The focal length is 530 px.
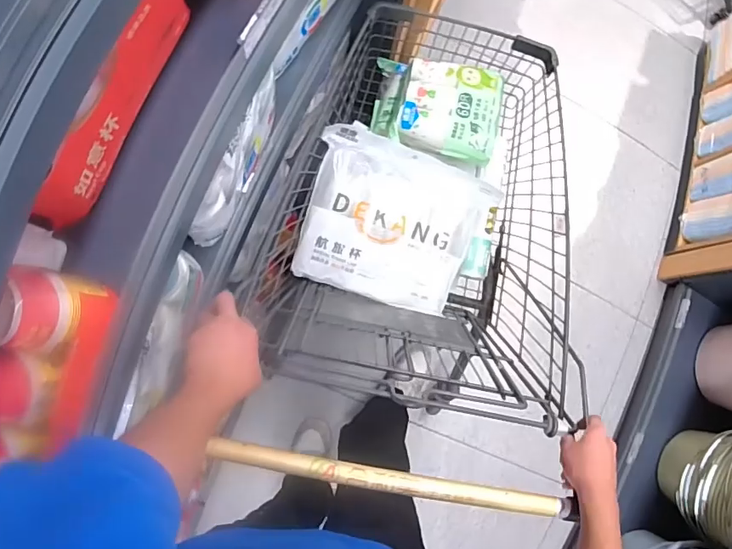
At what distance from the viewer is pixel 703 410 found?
5.082 feet

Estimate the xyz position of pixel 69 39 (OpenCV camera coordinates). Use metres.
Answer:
(-0.154, -0.136, 0.231)

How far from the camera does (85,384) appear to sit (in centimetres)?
47.0

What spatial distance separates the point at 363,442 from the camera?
1324mm

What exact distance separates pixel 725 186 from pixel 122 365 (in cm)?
178.5

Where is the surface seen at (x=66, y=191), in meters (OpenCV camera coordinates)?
(-0.291, -0.095, 0.455)

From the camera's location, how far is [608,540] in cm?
48.3

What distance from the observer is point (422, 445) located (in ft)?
5.154

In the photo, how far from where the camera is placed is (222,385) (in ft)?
1.835

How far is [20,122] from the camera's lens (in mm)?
225

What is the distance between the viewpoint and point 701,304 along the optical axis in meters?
1.509

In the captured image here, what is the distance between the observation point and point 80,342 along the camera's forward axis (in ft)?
1.553

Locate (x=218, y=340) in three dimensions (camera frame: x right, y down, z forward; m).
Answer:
(-0.175, 0.075, 0.604)
